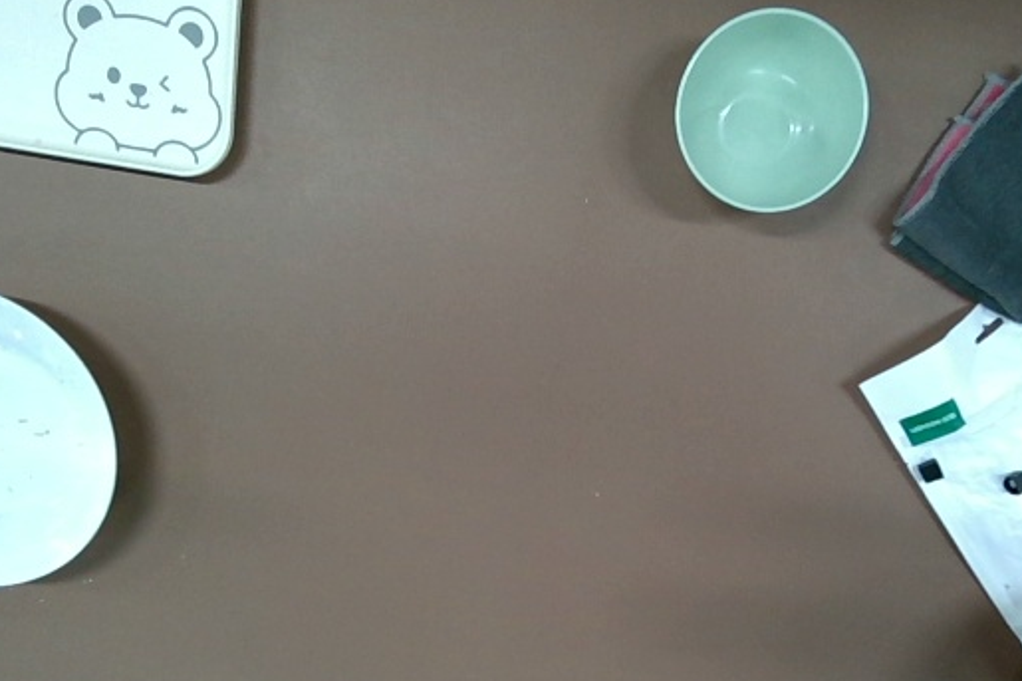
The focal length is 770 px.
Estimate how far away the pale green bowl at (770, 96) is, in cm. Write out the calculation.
Real size ≈ 12.1 cm
Edges: (675, 110), (868, 110)
Size in pixels = 868 − 675 = 193 px
Distance from the camera = focal length × real size / size in pixels = 770 × 12.1 / 193 = 48.3 cm
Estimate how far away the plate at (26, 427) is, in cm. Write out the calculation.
Real size ≈ 20.3 cm
Edges: (28, 312), (28, 580)
Size in pixels = 580 − 312 = 268 px
Distance from the camera = focal length × real size / size in pixels = 770 × 20.3 / 268 = 58.3 cm
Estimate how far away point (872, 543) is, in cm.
59.2
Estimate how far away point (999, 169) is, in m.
0.52
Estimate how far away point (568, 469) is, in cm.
58.5
